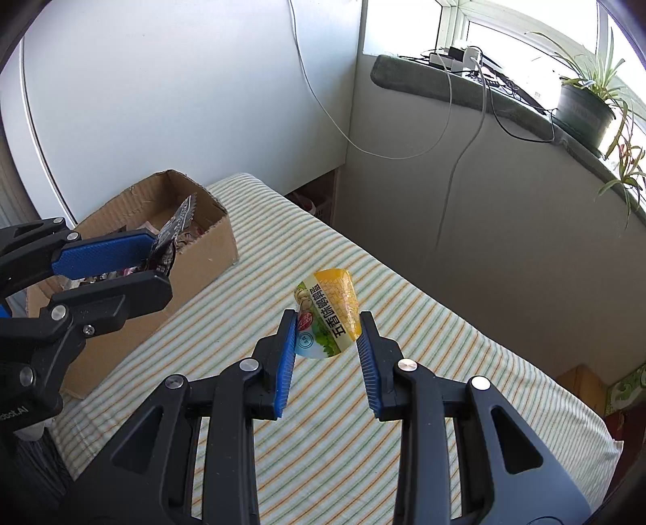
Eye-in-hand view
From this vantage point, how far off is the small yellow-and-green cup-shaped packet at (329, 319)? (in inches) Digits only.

4.1

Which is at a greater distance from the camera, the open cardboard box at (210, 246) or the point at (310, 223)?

point at (310, 223)

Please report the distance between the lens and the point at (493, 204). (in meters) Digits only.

0.412

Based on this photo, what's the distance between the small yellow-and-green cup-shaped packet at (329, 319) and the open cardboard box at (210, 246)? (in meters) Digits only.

0.148

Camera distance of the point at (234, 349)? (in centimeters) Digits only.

19.0

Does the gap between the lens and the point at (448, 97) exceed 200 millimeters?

yes

